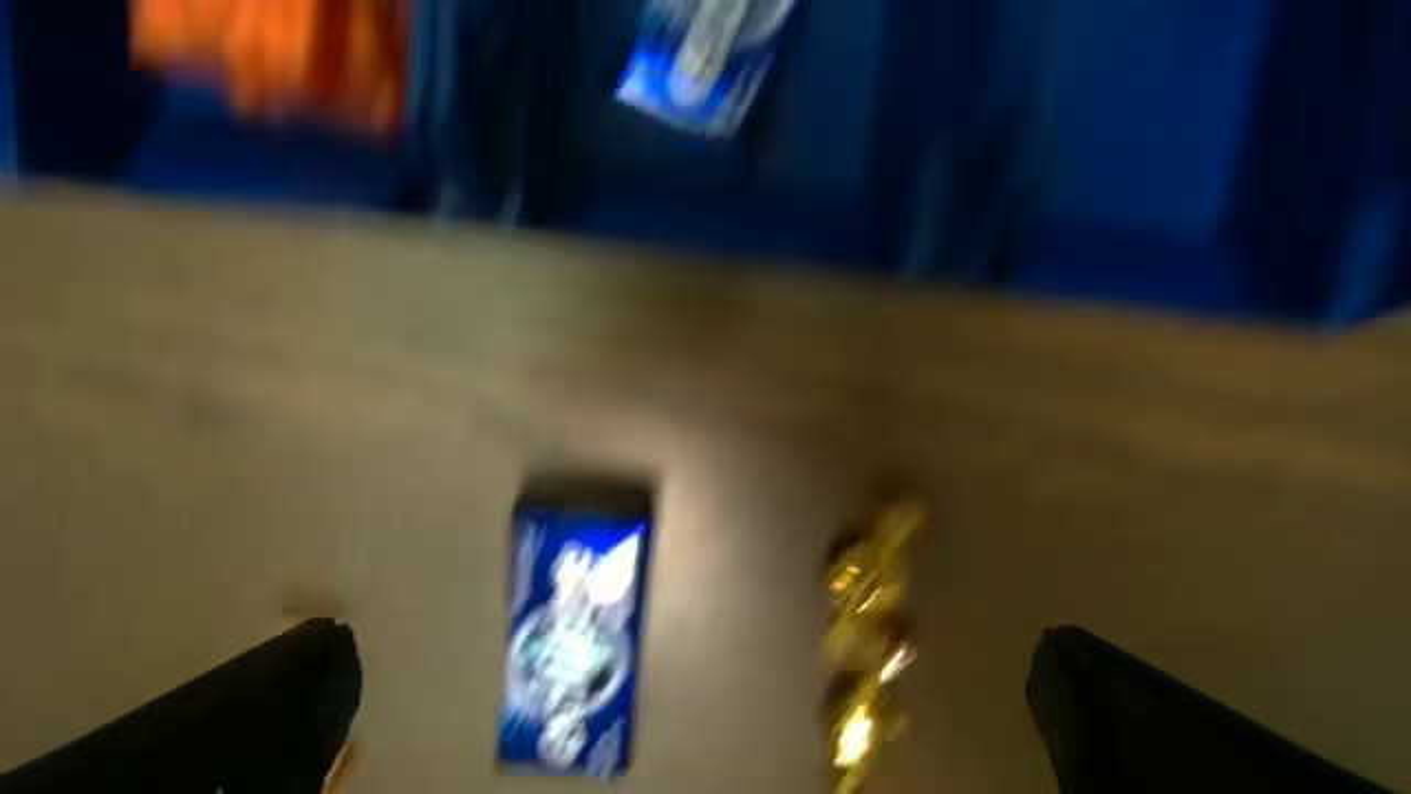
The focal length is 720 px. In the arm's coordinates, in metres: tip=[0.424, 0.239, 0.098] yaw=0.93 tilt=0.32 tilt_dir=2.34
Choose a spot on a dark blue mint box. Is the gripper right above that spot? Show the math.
Dark blue mint box: pixel (580, 550)
Spot straight below the gripper: (687, 440)
Gap right in the picture ≈ -0.028 m
Gap up in the picture ≈ -0.023 m
Picture right, in the arm's axes = (cos(yaw), sin(yaw)) = (cos(0.93), sin(0.93)) = (0.598, 0.802)
Picture up, in the arm's axes = (-sin(yaw), cos(yaw)) = (-0.802, 0.598)
Move = gap right · picture right + gap up · picture up = -0.028 · (0.598, 0.802) + (-0.023) · (-0.802, 0.598) = (0.002, -0.036) m
Target = tip + move = (0.424, 0.239) + (0.002, -0.036) = (0.426, 0.203) m
Distance to move = √(0.002² + (-0.036)²) = 0.036 m
Lined up (within 0.02 m)? 0.036 ≥ 0.02, so no
